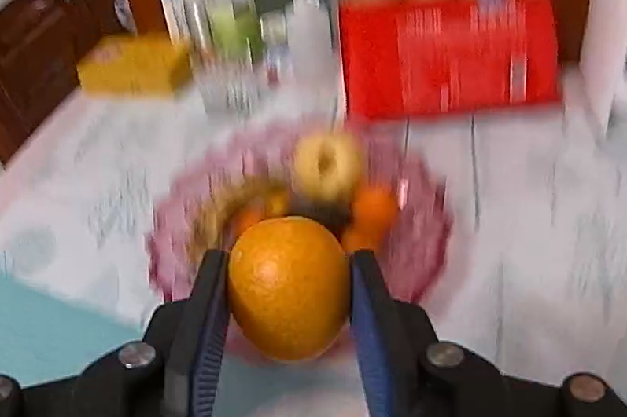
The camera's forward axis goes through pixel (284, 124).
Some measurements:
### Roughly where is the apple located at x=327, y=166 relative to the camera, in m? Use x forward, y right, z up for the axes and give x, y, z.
(0.464, 0.038, -0.028)

